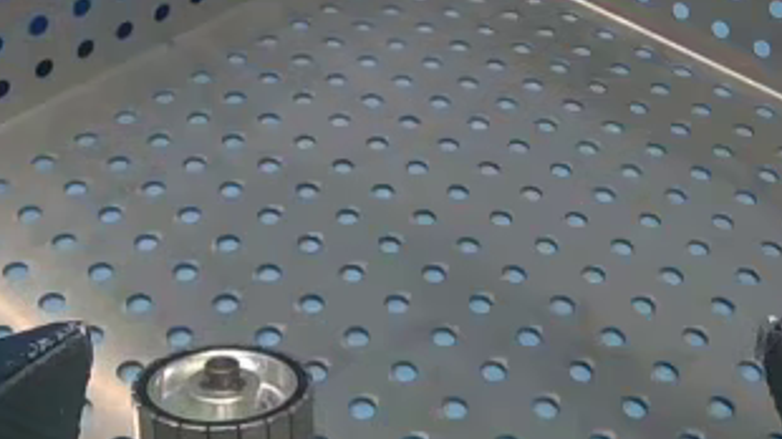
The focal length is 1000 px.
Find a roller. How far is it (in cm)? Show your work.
Pixel: (223, 430)
Edges: (137, 436), (311, 436)
Apparent size = 311 - 137 = 174 px
True size ~ 3.5 cm
Distance from the camera = focal length * true size / apparent size = 1000 * 3.5 / 174 = 20.1 cm
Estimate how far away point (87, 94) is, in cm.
31.4
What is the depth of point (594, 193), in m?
0.30
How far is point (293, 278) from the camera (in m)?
0.27
